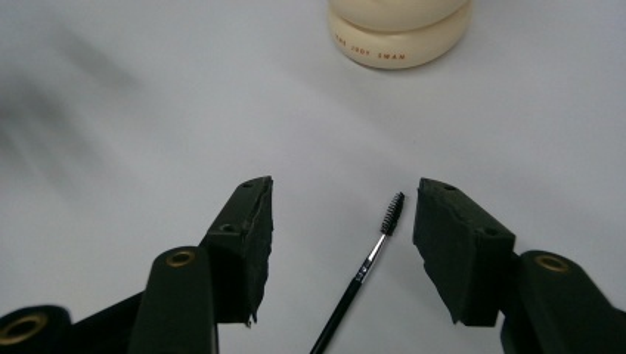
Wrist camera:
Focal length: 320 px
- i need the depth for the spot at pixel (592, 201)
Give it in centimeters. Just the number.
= 17
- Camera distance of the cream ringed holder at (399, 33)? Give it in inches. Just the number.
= 8
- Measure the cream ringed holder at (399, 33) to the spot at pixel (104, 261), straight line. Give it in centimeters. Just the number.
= 24
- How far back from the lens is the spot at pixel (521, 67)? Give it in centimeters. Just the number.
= 21
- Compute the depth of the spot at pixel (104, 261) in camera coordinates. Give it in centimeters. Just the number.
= 21
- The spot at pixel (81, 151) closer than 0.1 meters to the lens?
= No.
